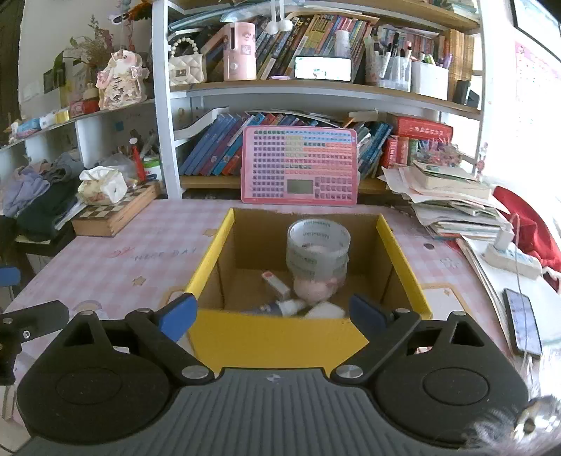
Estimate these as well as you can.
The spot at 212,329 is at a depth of 234 mm.
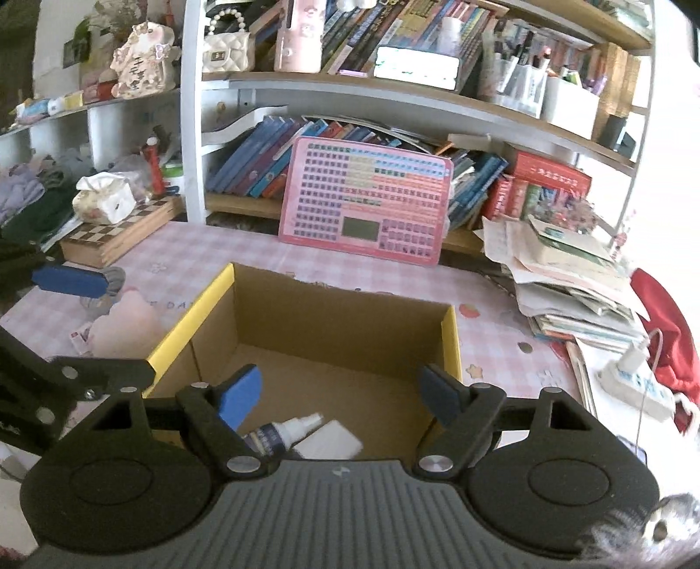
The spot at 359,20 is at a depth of 482 mm.
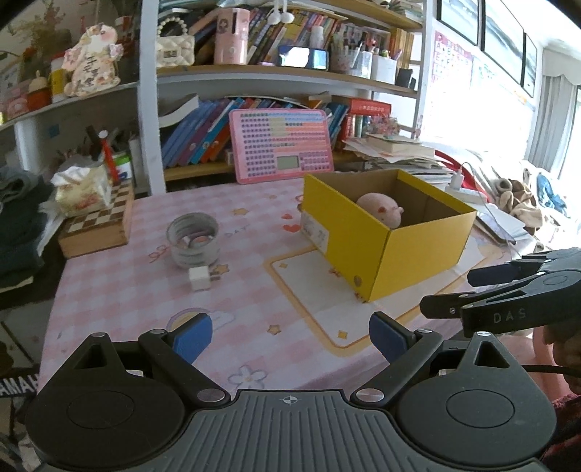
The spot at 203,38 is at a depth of 540 mm.
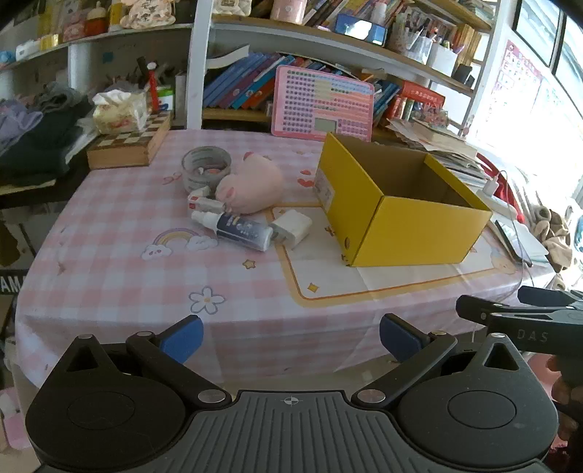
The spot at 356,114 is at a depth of 745 mm.
